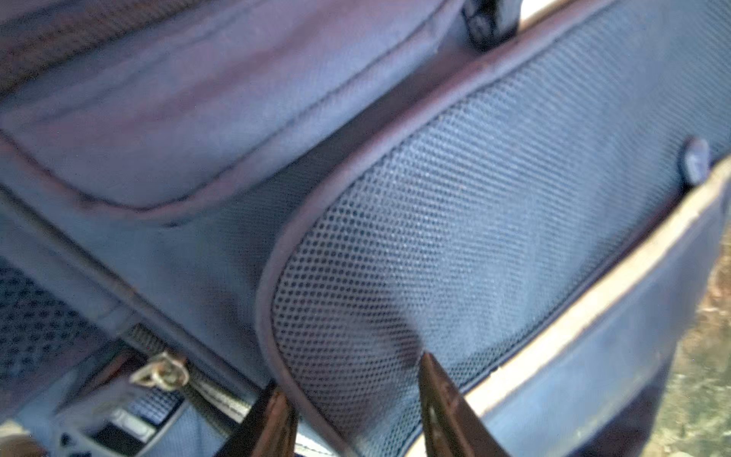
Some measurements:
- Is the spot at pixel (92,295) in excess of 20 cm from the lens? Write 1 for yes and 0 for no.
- 0
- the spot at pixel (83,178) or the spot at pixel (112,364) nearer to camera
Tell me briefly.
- the spot at pixel (83,178)
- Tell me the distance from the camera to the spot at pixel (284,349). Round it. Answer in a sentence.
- It's 8 cm away.
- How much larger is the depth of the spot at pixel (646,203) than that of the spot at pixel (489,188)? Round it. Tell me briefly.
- Around 3 cm deeper.
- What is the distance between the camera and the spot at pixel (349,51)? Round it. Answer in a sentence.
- It's roughly 6 cm from the lens.
